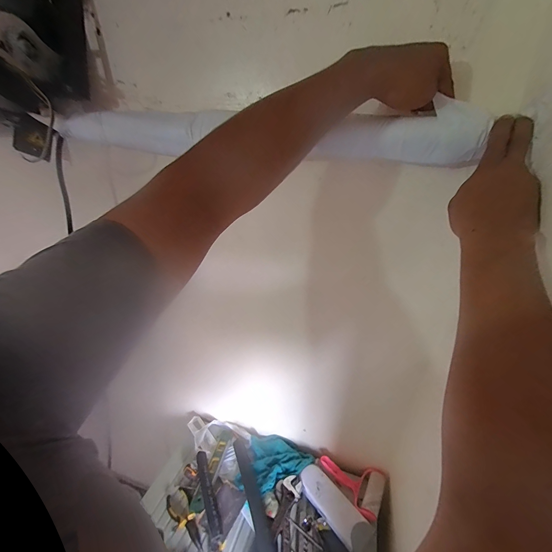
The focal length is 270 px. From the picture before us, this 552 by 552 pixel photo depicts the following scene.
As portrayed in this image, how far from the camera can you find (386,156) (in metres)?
0.39

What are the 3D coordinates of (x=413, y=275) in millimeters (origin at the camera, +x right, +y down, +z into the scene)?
(284, -2, 549)

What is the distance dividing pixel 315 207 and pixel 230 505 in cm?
73.9

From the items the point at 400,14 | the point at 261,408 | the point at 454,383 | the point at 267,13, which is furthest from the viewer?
the point at 261,408

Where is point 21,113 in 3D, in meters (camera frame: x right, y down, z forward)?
(-0.435, -0.278, 0.465)

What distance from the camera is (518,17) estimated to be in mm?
330

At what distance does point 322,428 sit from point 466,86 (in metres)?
0.83

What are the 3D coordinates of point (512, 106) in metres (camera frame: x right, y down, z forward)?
(0.323, -0.231, 0.364)

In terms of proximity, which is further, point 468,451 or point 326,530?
point 326,530

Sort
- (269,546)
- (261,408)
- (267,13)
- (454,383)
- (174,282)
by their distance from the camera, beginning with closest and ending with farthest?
(454,383) → (267,13) → (174,282) → (269,546) → (261,408)

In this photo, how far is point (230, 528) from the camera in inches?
24.83

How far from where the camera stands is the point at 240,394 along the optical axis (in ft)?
2.84

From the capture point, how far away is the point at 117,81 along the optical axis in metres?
0.51

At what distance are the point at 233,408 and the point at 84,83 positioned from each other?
2.948ft

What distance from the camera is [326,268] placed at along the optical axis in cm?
58.9

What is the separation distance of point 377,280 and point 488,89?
1.135 ft

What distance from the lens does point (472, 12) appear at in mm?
343

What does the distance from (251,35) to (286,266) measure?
0.40 meters

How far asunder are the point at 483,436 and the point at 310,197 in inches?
16.80

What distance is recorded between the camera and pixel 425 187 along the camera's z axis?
447 millimetres

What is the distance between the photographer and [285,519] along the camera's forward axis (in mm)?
654

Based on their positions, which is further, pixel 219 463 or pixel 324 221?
pixel 219 463

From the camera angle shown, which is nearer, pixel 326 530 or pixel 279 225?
pixel 279 225
